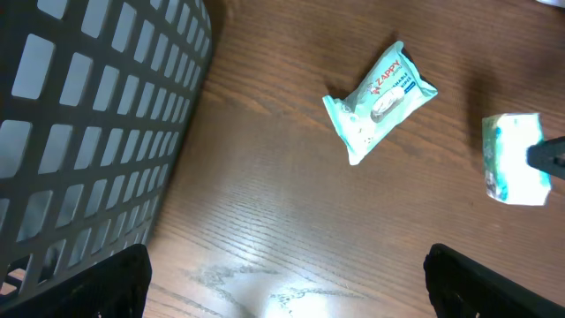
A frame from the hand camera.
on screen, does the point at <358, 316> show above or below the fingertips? below
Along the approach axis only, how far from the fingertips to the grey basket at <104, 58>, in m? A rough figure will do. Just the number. 0.09
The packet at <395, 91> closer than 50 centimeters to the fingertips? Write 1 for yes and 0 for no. 1
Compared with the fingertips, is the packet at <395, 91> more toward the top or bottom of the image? top
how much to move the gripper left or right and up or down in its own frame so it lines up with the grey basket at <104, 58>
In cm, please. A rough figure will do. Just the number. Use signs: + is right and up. (-10, 5)
